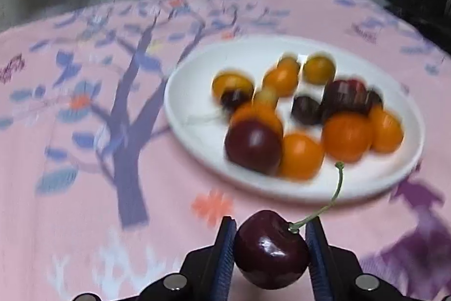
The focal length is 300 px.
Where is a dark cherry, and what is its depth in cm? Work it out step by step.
Pixel: (272, 254)
Edge pixels: (243, 275), (291, 231)
Apparent size = sqrt((291 - 243)**2 + (275 - 231)**2) = 65 px
True size ~ 2.4 cm
Depth = focal length * true size / apparent size = 300 * 2.4 / 65 = 11.1 cm
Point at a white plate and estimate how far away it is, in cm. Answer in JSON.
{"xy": [250, 55], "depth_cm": 34.7}
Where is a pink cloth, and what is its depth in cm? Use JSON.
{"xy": [48, 180], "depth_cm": 20.0}
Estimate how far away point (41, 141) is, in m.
0.227
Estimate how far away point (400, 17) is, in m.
1.160
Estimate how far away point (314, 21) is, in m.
0.513
